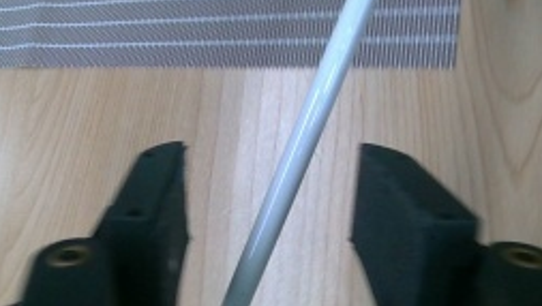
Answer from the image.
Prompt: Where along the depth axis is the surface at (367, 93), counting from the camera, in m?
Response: 0.200

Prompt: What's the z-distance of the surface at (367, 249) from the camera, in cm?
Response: 10.2

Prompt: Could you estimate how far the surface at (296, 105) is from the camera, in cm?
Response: 20.7

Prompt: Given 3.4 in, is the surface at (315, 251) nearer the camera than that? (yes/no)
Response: No

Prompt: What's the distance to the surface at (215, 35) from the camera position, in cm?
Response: 22.8

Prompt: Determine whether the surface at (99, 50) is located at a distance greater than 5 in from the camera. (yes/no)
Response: Yes

